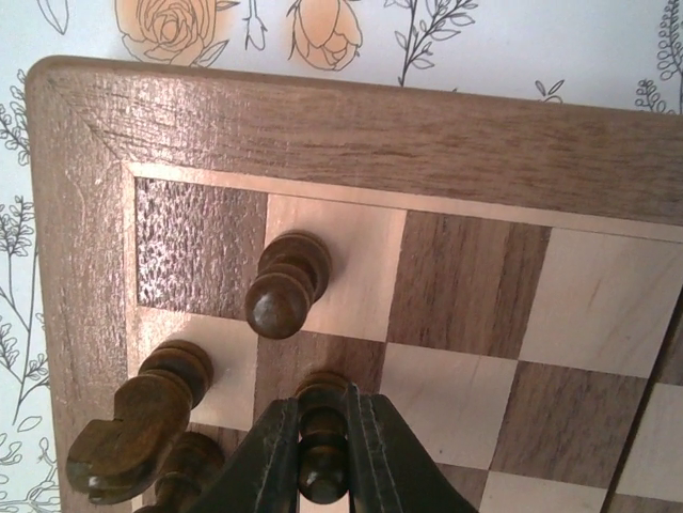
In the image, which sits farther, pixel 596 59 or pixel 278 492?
pixel 596 59

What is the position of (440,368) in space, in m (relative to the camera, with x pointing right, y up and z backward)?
(0.022, -0.025, -0.105)

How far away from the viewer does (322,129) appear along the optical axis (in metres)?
0.09

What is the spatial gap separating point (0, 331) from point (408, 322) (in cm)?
12.9

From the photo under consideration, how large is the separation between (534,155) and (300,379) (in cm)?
7.1

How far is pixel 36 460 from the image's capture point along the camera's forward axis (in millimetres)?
154

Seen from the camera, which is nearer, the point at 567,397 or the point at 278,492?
the point at 278,492

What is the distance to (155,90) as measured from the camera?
0.303 ft

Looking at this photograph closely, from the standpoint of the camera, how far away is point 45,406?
14.7 cm

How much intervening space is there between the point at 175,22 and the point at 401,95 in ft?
0.21

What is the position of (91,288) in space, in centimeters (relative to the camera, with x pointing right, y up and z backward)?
(-6.0, -0.8, -10.7)

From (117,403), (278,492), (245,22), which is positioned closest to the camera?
(278,492)

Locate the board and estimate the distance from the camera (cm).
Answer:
(380, 128), 9.2 cm

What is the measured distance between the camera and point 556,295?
9.9 centimetres

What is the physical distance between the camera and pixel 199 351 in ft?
0.35

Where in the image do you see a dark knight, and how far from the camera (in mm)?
(140, 412), 87 mm

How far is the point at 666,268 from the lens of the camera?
0.10m

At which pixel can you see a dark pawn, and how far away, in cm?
(323, 428), 7.9 cm

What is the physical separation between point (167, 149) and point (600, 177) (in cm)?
8.8

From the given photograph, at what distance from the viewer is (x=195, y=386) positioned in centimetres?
10.3
